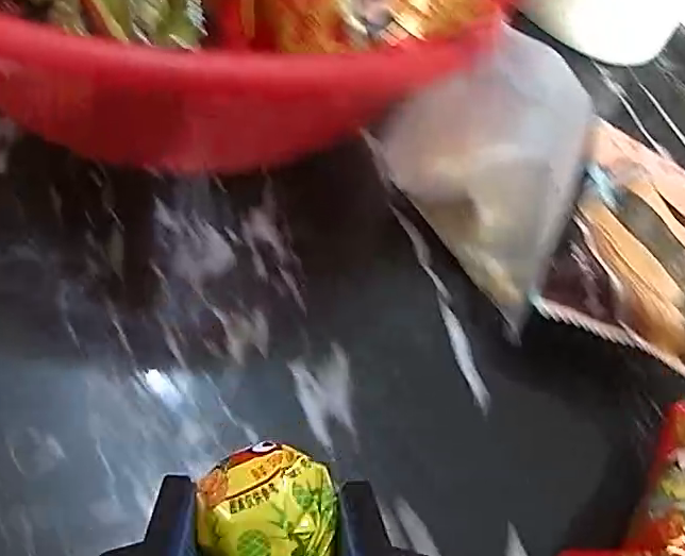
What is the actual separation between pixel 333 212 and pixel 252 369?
0.056 m

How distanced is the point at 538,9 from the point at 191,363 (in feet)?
0.793

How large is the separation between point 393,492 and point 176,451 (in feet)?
0.159

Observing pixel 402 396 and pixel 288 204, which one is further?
pixel 288 204

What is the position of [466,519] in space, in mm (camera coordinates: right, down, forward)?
(29, 54, 141)

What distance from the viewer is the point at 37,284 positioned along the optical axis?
141 mm

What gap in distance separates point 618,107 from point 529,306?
0.544 feet

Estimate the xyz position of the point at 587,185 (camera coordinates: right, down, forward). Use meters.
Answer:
(0.077, -0.030, 0.193)

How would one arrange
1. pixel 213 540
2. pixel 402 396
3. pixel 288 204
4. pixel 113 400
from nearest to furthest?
pixel 213 540 < pixel 113 400 < pixel 402 396 < pixel 288 204

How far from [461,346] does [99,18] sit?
0.118 m

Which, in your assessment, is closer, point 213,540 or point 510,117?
point 213,540

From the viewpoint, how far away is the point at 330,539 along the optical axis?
110 millimetres

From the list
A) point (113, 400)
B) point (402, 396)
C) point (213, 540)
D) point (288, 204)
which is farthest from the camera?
point (288, 204)

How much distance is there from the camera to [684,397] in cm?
18.7

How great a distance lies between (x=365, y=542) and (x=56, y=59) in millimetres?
99

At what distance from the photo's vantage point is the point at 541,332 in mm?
182

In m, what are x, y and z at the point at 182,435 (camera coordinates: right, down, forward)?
(-0.033, 0.033, 0.132)

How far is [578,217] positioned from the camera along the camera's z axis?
0.184m

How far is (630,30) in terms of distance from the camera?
277mm

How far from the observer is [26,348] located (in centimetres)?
13.1

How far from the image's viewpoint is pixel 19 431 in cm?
12.0

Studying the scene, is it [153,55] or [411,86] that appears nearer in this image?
[153,55]

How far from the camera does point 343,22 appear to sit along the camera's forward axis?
14.4 cm
